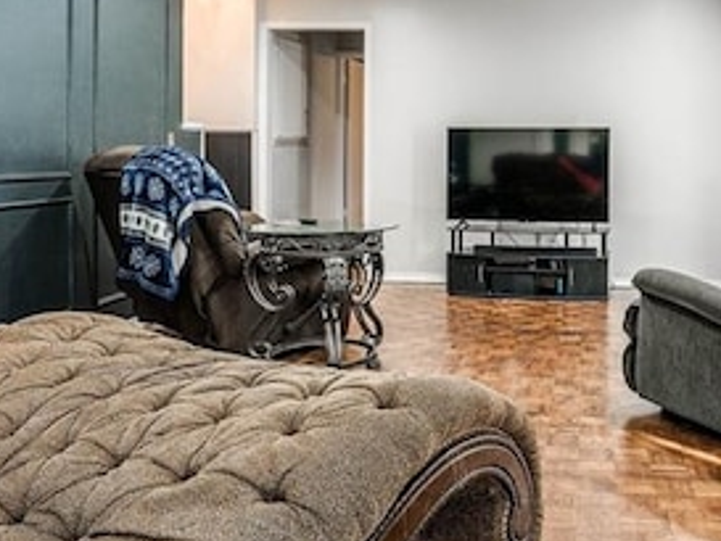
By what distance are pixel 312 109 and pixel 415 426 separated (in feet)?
20.8

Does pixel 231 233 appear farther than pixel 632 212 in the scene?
No

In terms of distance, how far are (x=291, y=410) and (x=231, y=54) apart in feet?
18.0

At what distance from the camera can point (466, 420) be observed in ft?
5.00

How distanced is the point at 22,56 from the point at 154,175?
114cm

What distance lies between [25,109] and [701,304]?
3.26 m

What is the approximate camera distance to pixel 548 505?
2400 millimetres

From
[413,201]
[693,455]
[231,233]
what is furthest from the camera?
[413,201]

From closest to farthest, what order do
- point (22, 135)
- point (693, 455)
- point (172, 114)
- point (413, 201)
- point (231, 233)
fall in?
1. point (693, 455)
2. point (231, 233)
3. point (22, 135)
4. point (172, 114)
5. point (413, 201)

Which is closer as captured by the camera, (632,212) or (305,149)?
(632,212)

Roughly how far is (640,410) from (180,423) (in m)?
2.22

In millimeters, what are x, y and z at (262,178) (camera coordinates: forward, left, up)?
(6595, 745, 767)

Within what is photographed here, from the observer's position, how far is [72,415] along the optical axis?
1571 millimetres

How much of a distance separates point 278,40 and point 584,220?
116 inches

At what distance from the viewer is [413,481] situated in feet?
4.60

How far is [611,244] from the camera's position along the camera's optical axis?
5.96 meters

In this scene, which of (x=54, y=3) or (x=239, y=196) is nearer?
(x=54, y=3)

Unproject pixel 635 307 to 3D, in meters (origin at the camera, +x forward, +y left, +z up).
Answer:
(3.09, -1.10, -0.15)

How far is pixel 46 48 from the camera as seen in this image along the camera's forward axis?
421 cm

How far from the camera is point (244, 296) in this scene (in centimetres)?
359

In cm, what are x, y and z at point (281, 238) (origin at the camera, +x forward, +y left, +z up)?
(352, 31, 15)

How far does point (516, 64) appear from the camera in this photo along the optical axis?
19.6 feet

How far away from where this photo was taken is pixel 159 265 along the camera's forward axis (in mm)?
3517
